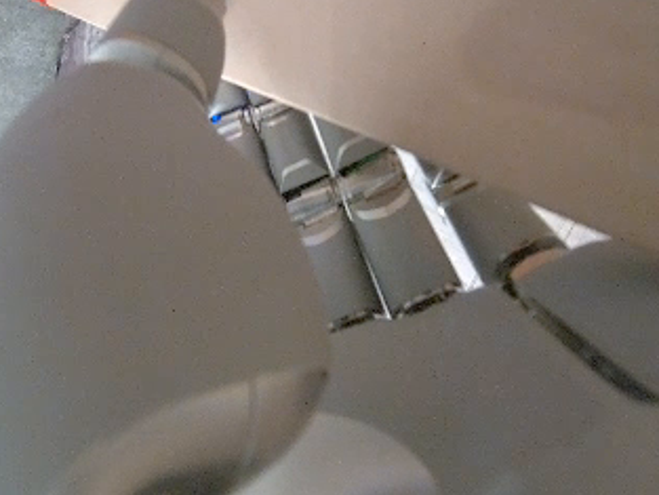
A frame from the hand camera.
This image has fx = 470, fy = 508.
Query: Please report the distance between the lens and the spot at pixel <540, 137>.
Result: 8.0 cm, roughly.
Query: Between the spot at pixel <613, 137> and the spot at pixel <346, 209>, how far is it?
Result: roughly 5.6 cm
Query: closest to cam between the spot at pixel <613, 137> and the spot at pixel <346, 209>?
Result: The spot at pixel <613, 137>, it seems.
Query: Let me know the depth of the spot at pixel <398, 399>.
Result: I'd estimate 6.0 cm.
